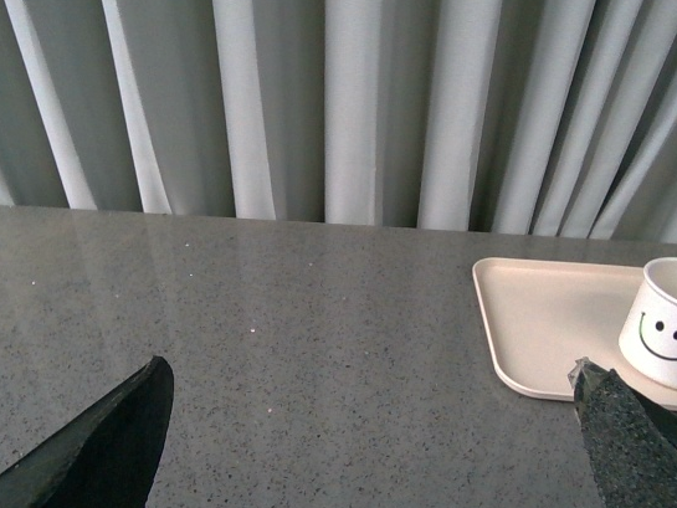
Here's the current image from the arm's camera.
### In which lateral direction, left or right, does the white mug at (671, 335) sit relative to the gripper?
right

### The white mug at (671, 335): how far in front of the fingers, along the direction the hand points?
about 242 millimeters

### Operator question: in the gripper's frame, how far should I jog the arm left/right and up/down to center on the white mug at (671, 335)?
right: 274 millimeters; down: 175 millimeters

